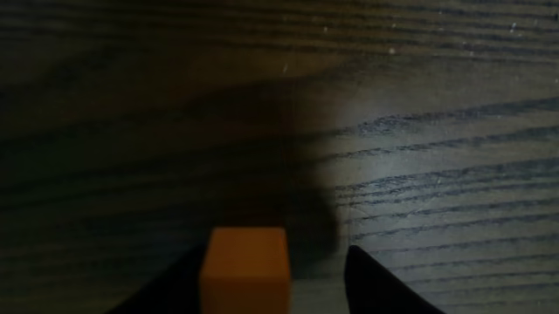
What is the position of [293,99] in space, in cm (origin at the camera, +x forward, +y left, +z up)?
(9.0, -0.7, 1.8)

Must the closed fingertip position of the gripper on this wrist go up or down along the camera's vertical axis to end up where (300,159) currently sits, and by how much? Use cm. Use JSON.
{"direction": "up", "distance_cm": 3.5}

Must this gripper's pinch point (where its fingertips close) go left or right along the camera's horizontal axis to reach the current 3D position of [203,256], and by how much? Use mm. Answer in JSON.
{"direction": "left", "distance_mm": 21}

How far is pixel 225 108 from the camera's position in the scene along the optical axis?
0.091 meters

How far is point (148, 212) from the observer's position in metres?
0.100

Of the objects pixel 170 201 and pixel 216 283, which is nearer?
pixel 216 283

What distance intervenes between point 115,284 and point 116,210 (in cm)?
3.2

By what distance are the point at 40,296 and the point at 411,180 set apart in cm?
14.7

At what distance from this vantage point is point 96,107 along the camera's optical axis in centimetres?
8.9

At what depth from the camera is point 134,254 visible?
0.105 metres

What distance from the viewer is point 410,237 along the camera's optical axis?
106 mm

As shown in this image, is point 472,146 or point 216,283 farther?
point 472,146

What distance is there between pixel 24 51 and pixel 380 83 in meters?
0.109

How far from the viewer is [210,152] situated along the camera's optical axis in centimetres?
9.5

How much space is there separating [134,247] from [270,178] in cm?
5.7

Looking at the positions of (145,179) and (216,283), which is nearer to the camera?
(216,283)

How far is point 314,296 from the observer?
0.370 ft

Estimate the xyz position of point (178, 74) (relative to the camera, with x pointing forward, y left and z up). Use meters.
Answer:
(0.087, 0.029, 0.026)

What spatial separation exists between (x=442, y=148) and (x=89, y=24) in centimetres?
11.9

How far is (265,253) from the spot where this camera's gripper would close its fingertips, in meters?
0.015

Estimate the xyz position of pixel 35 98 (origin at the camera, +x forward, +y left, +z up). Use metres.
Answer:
(0.088, 0.075, 0.019)

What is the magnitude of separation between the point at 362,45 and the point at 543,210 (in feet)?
0.303

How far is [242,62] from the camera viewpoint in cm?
8.7

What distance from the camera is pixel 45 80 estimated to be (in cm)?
8.7

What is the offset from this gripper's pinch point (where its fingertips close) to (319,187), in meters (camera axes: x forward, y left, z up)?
(0.003, -0.016, 0.025)
